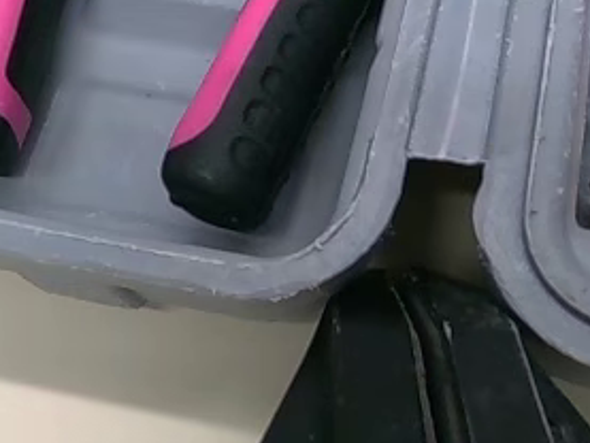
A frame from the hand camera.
Depth of pixel column 478, row 354 from the viewer (centimeters)?
Answer:
7.5
Is pixel column 343, row 54 in excess of 4.6 centimeters from the lens? Answer yes or no.
Answer:
Yes.
I'd like the distance from the camera to pixel column 52, row 416. I need it in centimeters.
Answer:
9.7
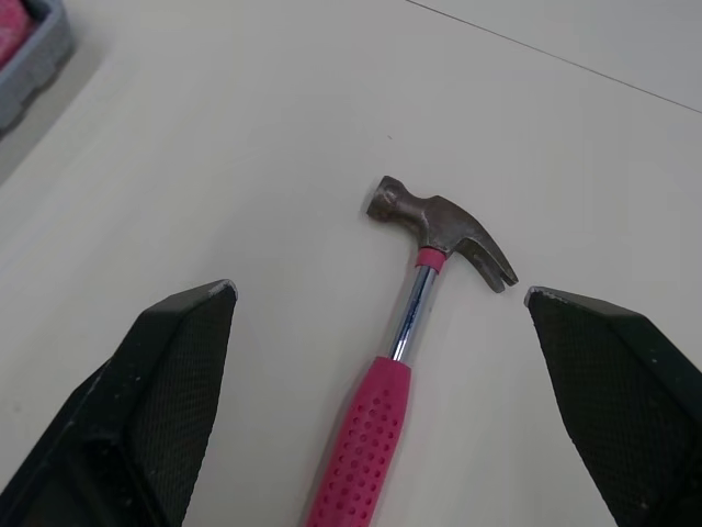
Depth of pixel column 302, row 344 from the viewer (centimeters)?
Answer:
17.5
Is pixel column 552, row 304 in excess of 12 centimeters from the lens? Answer yes or no.
Answer:
No.
I'd like the distance from the camera to pixel column 396, row 354. I need it in centimeters.
Answer:
17.3
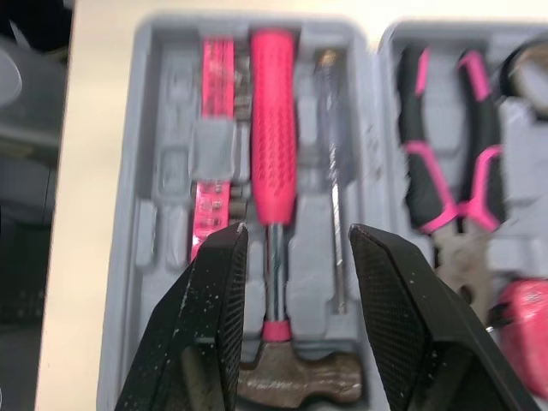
Depth of pixel column 76, row 131 from the viewer (centimeters)?
Answer:
17.9
Is pixel column 211, row 296 in excess of 4 centimeters from the lens? Answer yes or no.
Answer:
Yes.
I'd like the distance from the camera to pixel column 107, row 152. I need it in centimeters.
Answer:
17.6
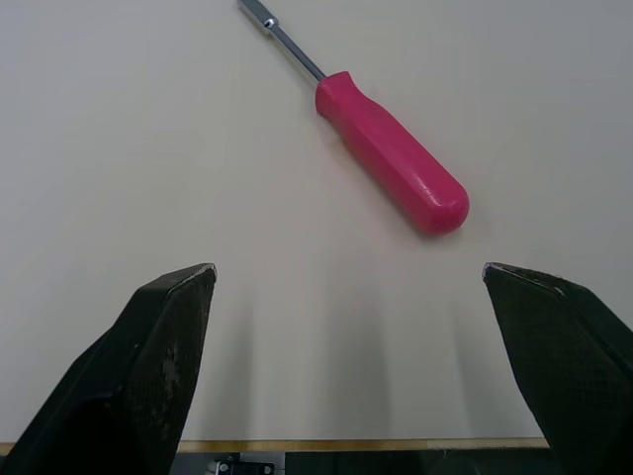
Depth of pixel column 249, row 24 from the viewer (centimeters)?
Answer:
20.3
Is pixel column 598, row 387 in excess of 3 centimeters from the lens? Answer yes or no.
Answer:
Yes.
I'd like the distance from the camera to pixel column 206, row 289. I need it in centimeters.
Answer:
9.2
